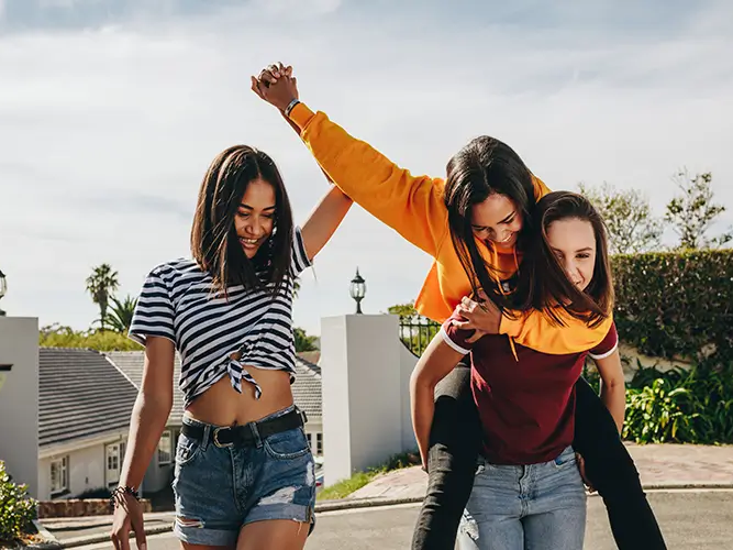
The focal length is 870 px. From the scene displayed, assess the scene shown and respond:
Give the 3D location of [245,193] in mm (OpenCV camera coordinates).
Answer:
(-349, -236, 2526)

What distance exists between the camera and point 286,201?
262cm

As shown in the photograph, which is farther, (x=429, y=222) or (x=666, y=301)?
(x=666, y=301)

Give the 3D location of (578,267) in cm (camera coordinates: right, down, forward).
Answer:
(64, -2, 263)

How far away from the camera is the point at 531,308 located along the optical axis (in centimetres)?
258

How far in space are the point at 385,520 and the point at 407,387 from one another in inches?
173

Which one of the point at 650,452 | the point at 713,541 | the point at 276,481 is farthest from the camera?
the point at 650,452

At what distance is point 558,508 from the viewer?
266 centimetres

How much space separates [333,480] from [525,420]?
387 inches

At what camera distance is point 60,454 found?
19004 mm

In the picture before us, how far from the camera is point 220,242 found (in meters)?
2.53

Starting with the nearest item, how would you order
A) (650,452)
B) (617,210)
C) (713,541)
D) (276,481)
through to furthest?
(276,481), (713,541), (650,452), (617,210)

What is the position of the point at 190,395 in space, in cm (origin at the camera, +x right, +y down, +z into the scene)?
(-52, 35, 257)

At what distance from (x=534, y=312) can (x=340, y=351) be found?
31.2ft

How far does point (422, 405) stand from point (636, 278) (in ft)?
34.7

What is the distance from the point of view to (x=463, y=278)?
2.72 metres

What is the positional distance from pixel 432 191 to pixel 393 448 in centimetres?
957

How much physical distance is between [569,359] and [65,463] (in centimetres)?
1880

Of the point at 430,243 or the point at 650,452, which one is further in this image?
the point at 650,452

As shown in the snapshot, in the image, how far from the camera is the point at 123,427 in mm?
22051

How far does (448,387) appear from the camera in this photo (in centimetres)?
277

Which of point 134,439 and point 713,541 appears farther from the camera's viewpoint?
point 713,541

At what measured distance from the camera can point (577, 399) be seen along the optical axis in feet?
9.45
